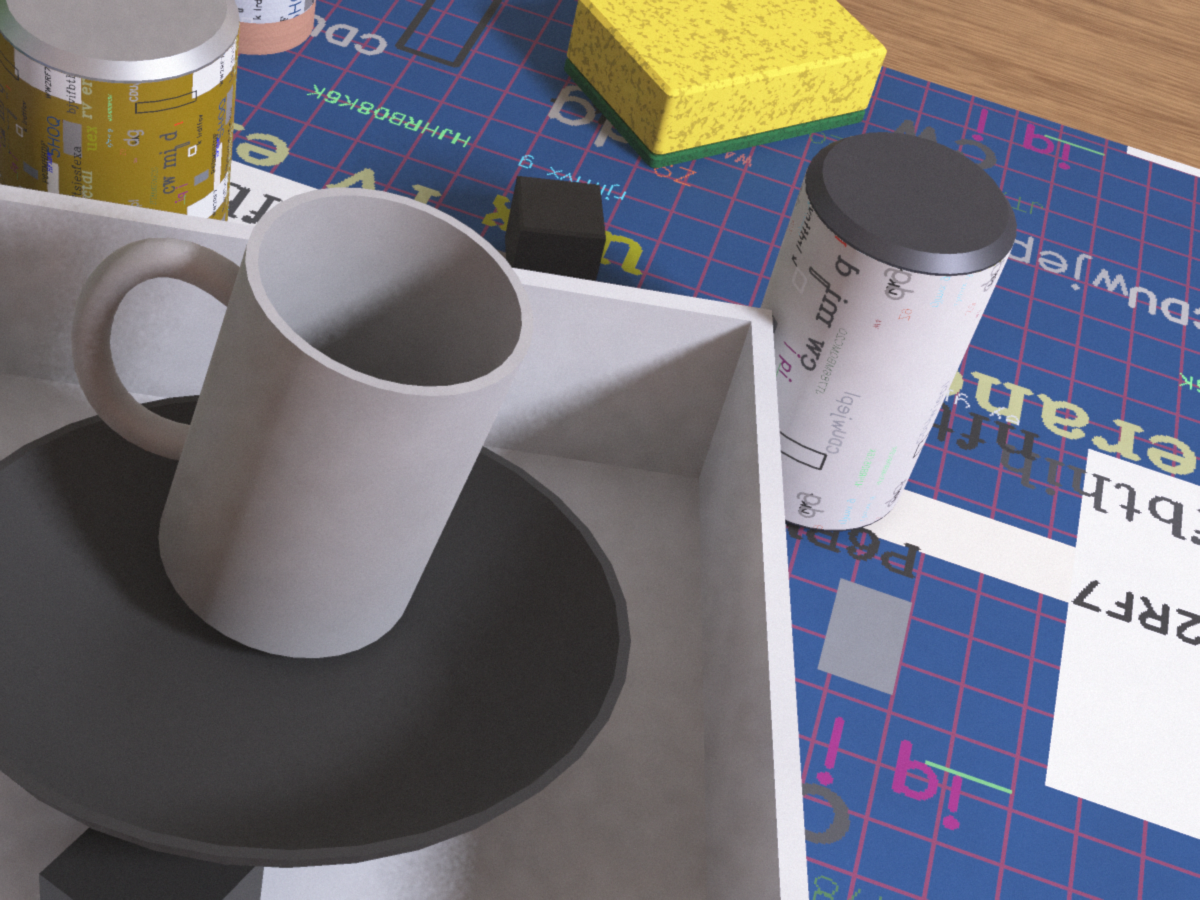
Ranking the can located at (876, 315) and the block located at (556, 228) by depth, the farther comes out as the block.
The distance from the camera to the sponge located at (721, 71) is 29 inches.
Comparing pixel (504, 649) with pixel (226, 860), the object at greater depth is pixel (504, 649).
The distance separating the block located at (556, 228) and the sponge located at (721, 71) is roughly 5 inches.
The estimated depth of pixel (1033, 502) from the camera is 26 inches.
